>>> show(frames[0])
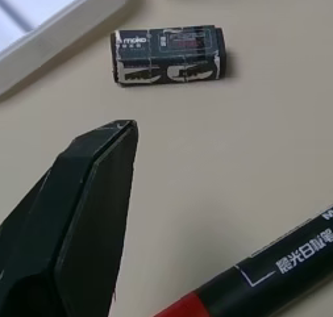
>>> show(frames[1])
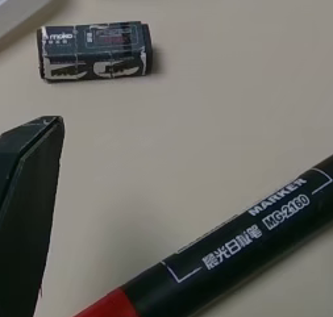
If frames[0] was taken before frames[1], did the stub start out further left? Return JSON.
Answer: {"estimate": "no"}
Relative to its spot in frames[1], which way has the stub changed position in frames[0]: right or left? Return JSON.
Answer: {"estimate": "right"}
